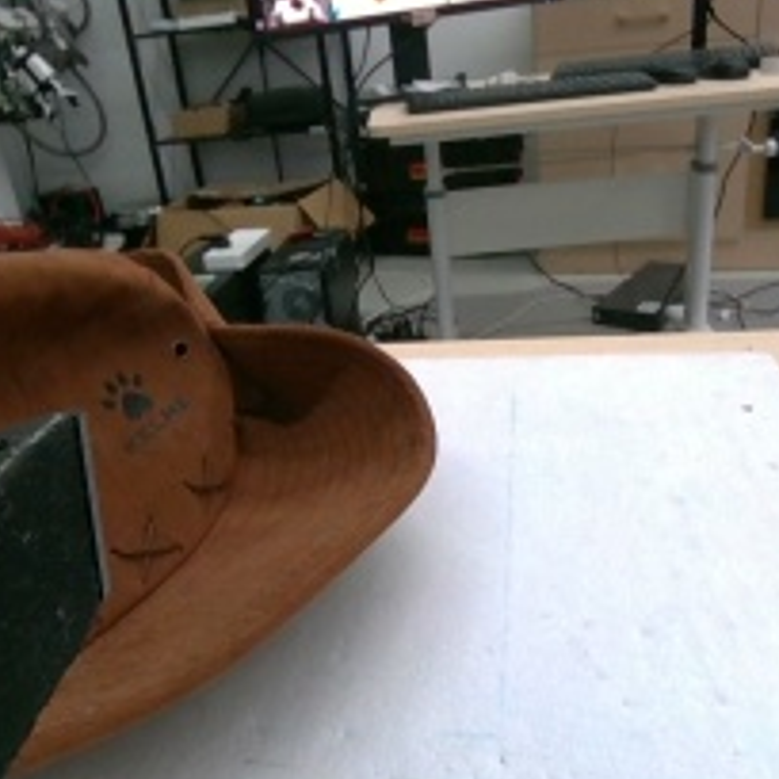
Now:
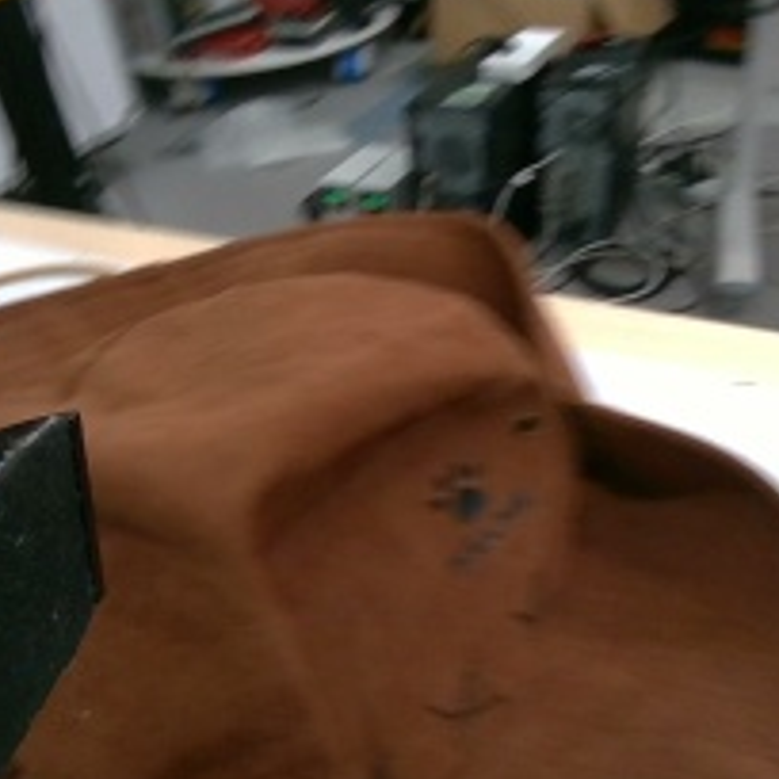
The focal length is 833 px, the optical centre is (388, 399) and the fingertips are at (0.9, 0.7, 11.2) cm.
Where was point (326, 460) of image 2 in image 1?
out of view
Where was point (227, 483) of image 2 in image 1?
out of view
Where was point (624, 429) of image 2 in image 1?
[261, 343]
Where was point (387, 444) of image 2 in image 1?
[55, 344]
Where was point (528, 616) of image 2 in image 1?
[198, 488]
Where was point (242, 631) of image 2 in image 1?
out of view
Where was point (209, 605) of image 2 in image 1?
out of view
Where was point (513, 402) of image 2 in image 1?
[165, 325]
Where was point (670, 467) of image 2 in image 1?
[304, 372]
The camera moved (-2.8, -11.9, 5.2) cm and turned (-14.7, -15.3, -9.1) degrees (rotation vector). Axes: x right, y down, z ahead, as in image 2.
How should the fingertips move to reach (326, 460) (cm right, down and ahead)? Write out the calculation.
Same point in image 1: out of view, so can't triangulate
Estimated depth ≈ 20.0 cm
Right of the camera = (x − centre x) × depth / focal length = (326 − 388) × 20.0 / 833 = -1.5 cm
Down from the camera = (y − centre y) × depth / focal length = (460 − 399) × 20.0 / 833 = 1.5 cm
From the fingertips = (right, down, depth) − fingertips = (-1.5, 1.5, 20.0) − (0.9, 0.7, 11.2) = (-2.4, 0.8, 8.8) cm
Is that point where the fingertips would close? no
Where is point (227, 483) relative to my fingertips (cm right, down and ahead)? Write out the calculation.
Same point in image 1: out of view, so can't triangulate
Estimated depth ≈ 17.9 cm
Right of the camera = (x − centre x) × depth / focal length = (227 − 388) × 17.9 / 833 = -3.5 cm
Down from the camera = (y − centre y) × depth / focal length = (483 − 399) × 17.9 / 833 = 1.8 cm
From the fingertips = (right, down, depth) − fingertips = (-3.5, 1.8, 17.9) − (0.9, 0.7, 11.2) = (-4.4, 1.1, 6.7) cm
Is that point where the fingertips would close? no
